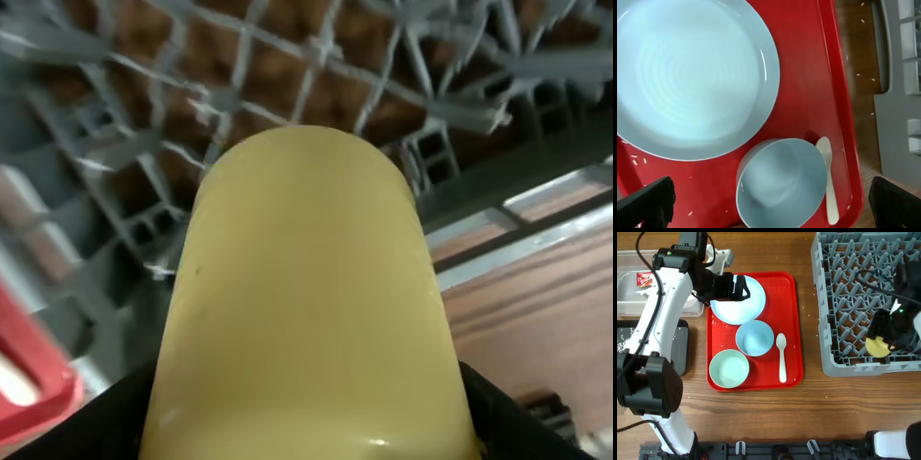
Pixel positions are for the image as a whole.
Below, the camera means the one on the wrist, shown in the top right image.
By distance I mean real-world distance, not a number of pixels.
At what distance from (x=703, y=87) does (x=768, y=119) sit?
89mm

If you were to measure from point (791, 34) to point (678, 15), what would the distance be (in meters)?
0.134

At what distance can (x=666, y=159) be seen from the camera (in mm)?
229

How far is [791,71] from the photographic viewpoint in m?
0.274

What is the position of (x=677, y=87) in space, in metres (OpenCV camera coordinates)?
(-0.098, -0.028, 0.222)

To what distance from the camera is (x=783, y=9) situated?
0.845 feet

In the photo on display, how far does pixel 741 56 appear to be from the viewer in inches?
9.54

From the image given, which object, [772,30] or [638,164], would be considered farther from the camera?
[772,30]

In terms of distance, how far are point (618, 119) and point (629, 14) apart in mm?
100

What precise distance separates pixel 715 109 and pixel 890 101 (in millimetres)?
264

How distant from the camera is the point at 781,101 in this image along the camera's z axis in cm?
27.4

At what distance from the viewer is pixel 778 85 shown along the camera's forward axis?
24.6cm

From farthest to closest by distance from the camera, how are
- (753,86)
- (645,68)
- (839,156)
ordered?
(839,156) > (753,86) > (645,68)

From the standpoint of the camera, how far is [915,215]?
65 mm

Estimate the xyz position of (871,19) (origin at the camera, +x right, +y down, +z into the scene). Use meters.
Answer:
(0.160, -0.148, 0.316)

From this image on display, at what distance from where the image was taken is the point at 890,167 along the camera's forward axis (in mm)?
357

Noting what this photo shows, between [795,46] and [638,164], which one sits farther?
[795,46]

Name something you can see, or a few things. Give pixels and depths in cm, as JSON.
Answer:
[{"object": "plate", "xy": [678, 76], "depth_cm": 22.1}]
